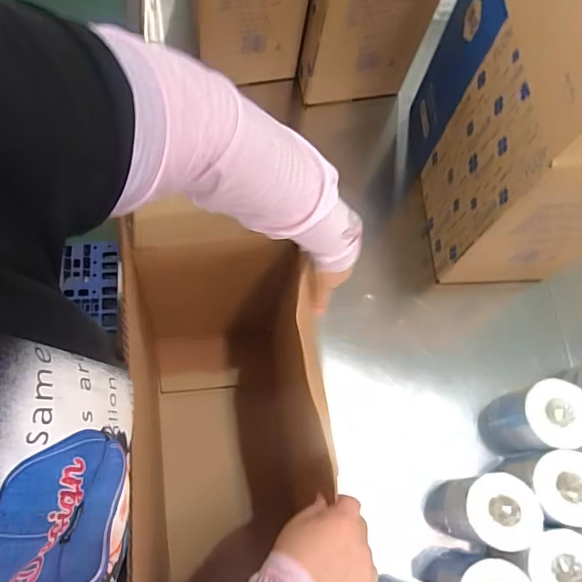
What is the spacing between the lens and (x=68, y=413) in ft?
0.675

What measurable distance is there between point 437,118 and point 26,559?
38.61 inches

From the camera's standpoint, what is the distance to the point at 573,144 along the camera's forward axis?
59.8 centimetres

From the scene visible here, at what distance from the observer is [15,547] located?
17.2 cm

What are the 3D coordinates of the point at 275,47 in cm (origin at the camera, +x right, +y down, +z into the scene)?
(-4.3, -45.8, 96.3)

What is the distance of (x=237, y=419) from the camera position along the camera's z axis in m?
0.743

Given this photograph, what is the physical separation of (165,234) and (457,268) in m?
0.553

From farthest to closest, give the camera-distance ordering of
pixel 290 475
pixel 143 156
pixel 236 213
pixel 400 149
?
1. pixel 400 149
2. pixel 290 475
3. pixel 236 213
4. pixel 143 156

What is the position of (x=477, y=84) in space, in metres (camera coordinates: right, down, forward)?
(0.263, -0.293, 0.774)

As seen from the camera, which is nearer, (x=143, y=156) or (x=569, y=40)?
(x=143, y=156)

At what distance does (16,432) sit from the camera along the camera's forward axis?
0.592 ft

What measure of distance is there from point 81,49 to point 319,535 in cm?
37.6

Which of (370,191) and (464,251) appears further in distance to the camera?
(370,191)

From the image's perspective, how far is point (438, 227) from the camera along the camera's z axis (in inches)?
35.77

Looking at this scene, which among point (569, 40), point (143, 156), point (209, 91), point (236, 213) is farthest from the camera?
point (569, 40)

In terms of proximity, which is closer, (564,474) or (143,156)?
(143,156)

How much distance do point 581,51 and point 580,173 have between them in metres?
0.130

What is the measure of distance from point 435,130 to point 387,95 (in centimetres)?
16.1

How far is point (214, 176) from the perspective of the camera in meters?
0.364

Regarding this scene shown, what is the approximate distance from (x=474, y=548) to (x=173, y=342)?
1.867 feet

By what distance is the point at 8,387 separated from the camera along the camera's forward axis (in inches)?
6.92

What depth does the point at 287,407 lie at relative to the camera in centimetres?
74.4

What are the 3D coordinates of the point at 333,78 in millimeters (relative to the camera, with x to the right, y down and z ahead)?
(70, -410, 1001)
